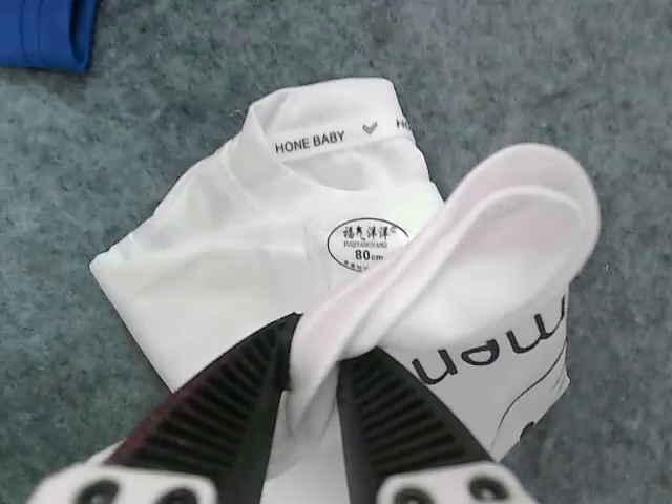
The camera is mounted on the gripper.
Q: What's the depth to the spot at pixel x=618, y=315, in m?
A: 0.215 metres
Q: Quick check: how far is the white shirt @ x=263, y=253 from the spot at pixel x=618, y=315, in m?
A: 0.162 metres
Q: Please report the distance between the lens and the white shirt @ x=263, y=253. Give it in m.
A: 0.173 metres
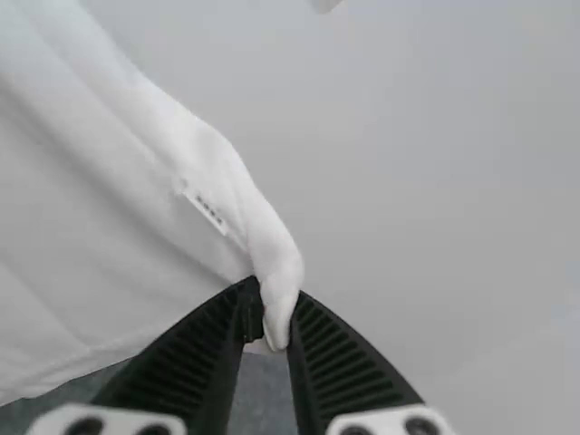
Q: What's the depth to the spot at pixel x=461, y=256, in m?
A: 0.492 metres
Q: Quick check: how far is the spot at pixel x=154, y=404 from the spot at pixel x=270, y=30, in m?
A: 0.403 metres
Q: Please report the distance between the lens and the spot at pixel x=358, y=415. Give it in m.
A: 0.075 metres
